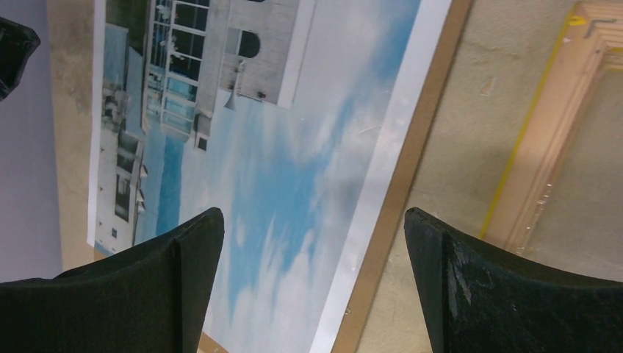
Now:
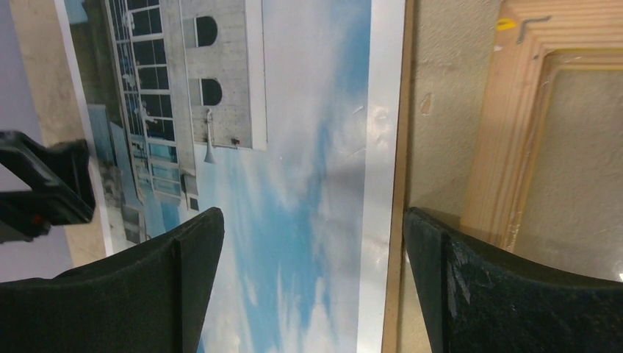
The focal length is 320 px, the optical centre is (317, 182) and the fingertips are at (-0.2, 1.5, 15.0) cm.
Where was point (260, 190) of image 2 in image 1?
[274, 143]
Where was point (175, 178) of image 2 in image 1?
[188, 116]
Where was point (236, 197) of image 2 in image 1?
[248, 145]
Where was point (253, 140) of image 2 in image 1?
[279, 98]
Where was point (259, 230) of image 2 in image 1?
[264, 179]
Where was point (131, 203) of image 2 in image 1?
[132, 131]
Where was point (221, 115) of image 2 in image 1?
[253, 68]
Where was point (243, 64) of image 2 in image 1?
[288, 27]
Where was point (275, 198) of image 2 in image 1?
[287, 154]
